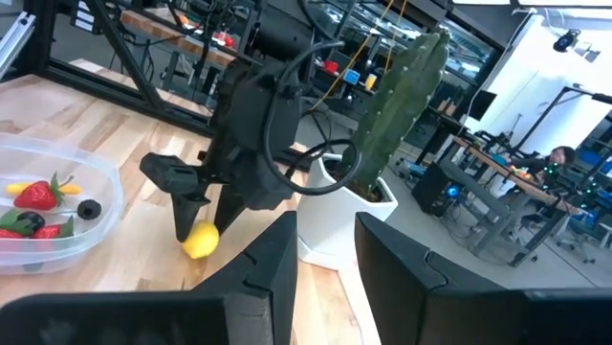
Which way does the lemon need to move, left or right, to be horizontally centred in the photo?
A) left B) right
B
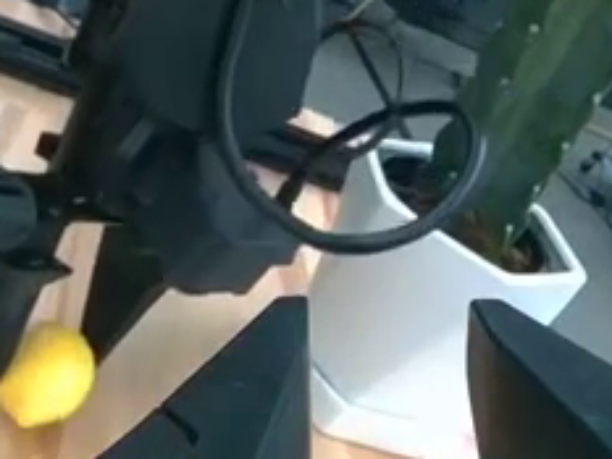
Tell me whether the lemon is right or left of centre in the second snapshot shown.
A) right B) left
B
